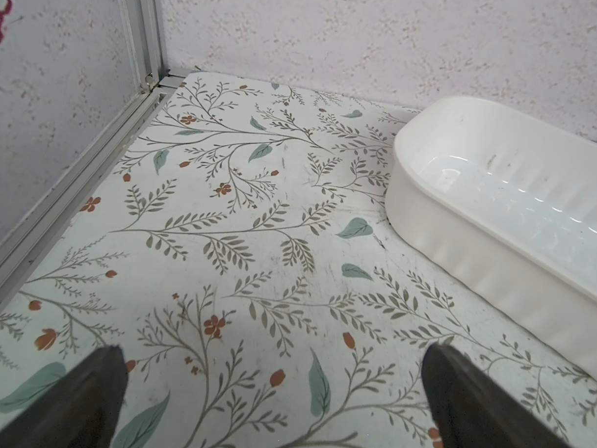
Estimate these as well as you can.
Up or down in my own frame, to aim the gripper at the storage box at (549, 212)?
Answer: down
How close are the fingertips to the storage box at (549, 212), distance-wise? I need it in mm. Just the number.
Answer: 320
